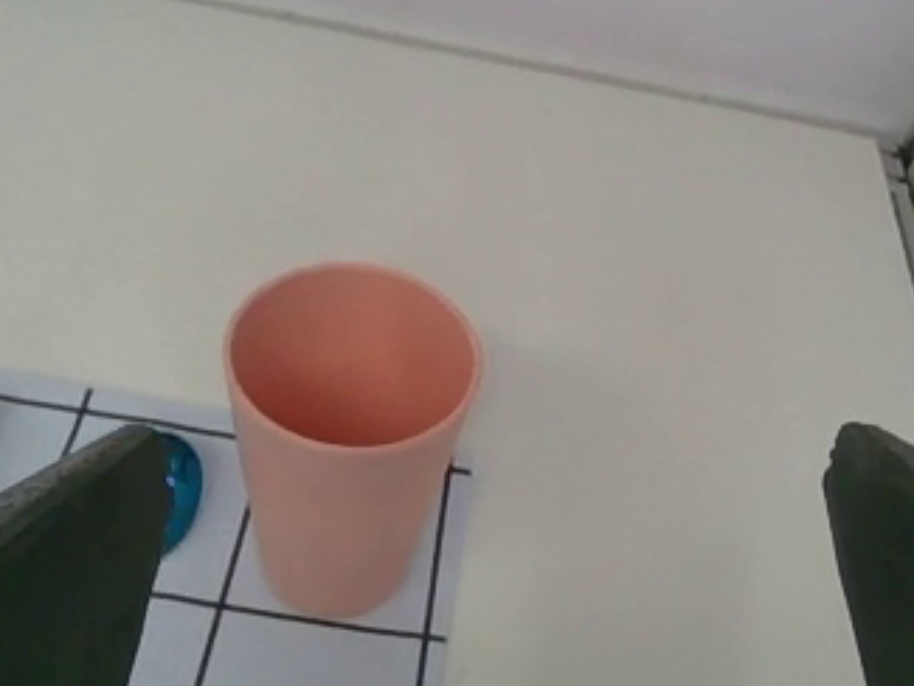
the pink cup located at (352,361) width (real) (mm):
79
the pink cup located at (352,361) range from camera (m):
0.423
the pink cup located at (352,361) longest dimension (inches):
5.2
